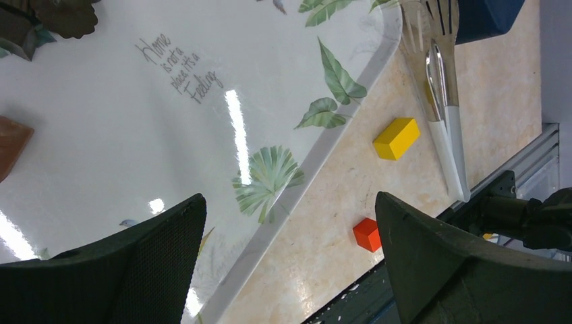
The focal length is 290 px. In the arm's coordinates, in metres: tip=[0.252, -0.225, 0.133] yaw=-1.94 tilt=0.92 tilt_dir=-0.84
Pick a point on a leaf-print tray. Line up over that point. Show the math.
Leaf-print tray: pixel (199, 99)
Spot straight below the gripper: (222, 175)
Error right in the image ≈ -0.019 m
Error up in the image ≈ 0.061 m
Image right, in the arm's axes = (cos(yaw), sin(yaw)) = (cos(-1.94), sin(-1.94)) = (-0.361, -0.933)
Image up, in the arm's axes = (-sin(yaw), cos(yaw)) = (0.933, -0.361)
Move = error right × image right + error up × image up = -0.019 × (-0.361, -0.933) + 0.061 × (0.933, -0.361) = (0.064, -0.004) m
Goal = tip + move = (0.252, -0.225) + (0.064, -0.004) = (0.316, -0.229) m
Length of the move = √(0.064² + (-0.004)²) = 0.064 m
Lined up before the move (within 0.02 m)? 0.064 ≥ 0.02, so no
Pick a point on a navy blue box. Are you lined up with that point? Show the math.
Navy blue box: pixel (487, 16)
Spot straight below the gripper: (222, 175)
Error right in the image ≈ 0.290 m
Error up in the image ≈ 0.170 m
Image right, in the arm's axes = (cos(yaw), sin(yaw)) = (cos(-1.94), sin(-1.94)) = (-0.361, -0.933)
Image up, in the arm's axes = (-sin(yaw), cos(yaw)) = (0.933, -0.361)
Move = error right × image right + error up × image up = 0.290 × (-0.361, -0.933) + 0.170 × (0.933, -0.361) = (0.054, -0.332) m
Goal = tip + move = (0.252, -0.225) + (0.054, -0.332) = (0.306, -0.557) m
Length of the move = √(0.054² + (-0.332)²) = 0.336 m
Lined up (within 0.02 m)? 0.336 ≥ 0.02, so no
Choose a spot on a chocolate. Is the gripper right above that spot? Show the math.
Chocolate: pixel (17, 133)
Spot straight below the gripper: (222, 175)
Error right in the image ≈ -0.124 m
Error up in the image ≈ 0.033 m
Image right, in the arm's axes = (cos(yaw), sin(yaw)) = (cos(-1.94), sin(-1.94)) = (-0.361, -0.933)
Image up, in the arm's axes = (-sin(yaw), cos(yaw)) = (0.933, -0.361)
Move = error right × image right + error up × image up = -0.124 × (-0.361, -0.933) + 0.033 × (0.933, -0.361) = (0.076, 0.104) m
Goal = tip + move = (0.252, -0.225) + (0.076, 0.104) = (0.328, -0.121) m
Length of the move = √(0.076² + 0.104²) = 0.129 m
Lined up (within 0.02 m)? 0.129 ≥ 0.02, so no
